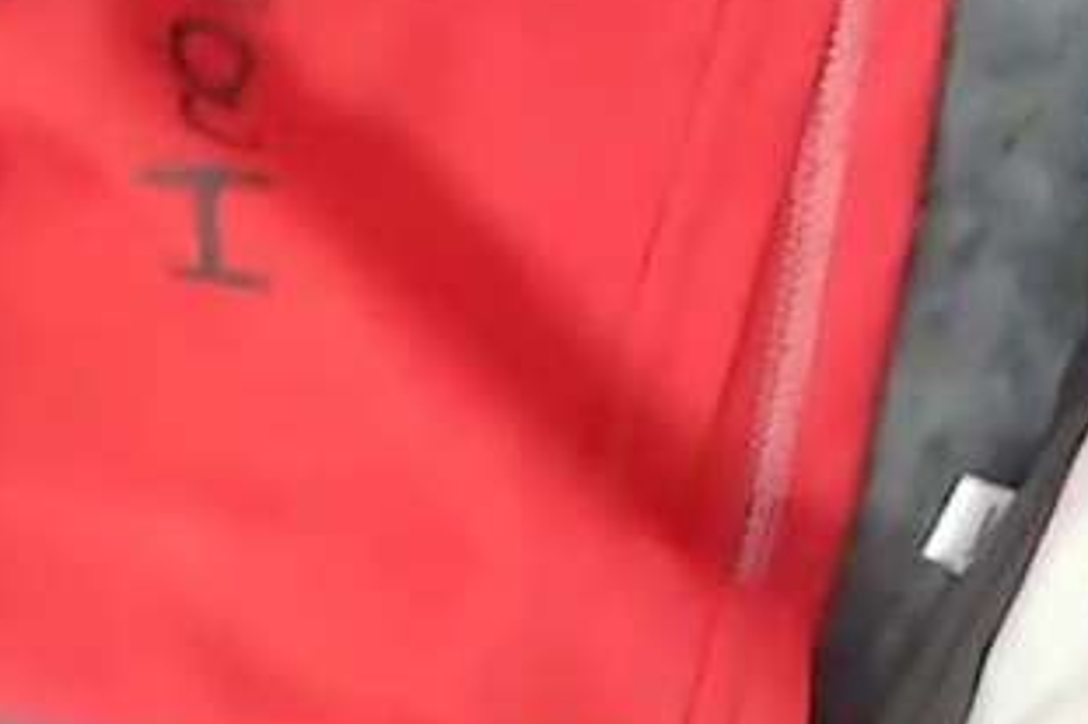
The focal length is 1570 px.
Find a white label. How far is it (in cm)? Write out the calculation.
Position in the image: (974, 508)
Endpoints: (939, 563), (989, 483)
Apparent size = √((989 - 939)² + (563 - 483)²) = 94 px
Real size ≈ 1.5 cm
Depth = focal length × real size / apparent size = 1570 × 1.5 / 94 = 25.1 cm
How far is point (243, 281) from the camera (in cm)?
22.4
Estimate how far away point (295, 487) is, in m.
0.241
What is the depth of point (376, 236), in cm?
22.6
